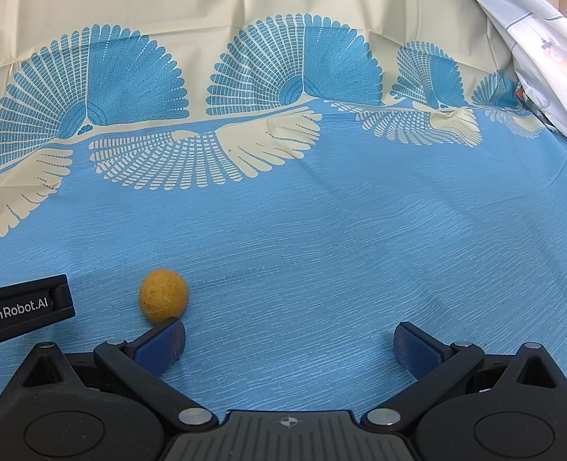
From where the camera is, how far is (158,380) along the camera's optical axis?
67 millimetres

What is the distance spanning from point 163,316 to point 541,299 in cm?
21.0

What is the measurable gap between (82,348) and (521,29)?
79.7cm

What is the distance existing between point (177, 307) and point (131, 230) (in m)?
0.088

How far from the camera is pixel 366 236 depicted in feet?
0.630

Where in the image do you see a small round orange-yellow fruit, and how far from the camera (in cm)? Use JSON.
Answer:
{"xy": [163, 294], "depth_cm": 13.8}

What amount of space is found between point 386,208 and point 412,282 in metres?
0.073

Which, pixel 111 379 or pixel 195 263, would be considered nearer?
pixel 111 379

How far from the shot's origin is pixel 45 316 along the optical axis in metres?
0.097

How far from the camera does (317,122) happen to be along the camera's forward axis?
34.2 centimetres

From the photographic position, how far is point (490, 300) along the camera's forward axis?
0.145m

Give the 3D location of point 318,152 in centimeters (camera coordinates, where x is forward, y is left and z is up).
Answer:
(28.8, -3.2, 7.2)

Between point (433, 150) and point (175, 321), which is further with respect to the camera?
point (433, 150)

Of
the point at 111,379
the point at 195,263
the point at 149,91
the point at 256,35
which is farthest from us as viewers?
the point at 256,35

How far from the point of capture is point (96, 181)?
261 mm

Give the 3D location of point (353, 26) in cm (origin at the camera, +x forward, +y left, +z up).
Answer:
(38.7, -9.7, 29.5)

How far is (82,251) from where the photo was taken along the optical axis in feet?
0.601

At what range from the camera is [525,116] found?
0.524 meters
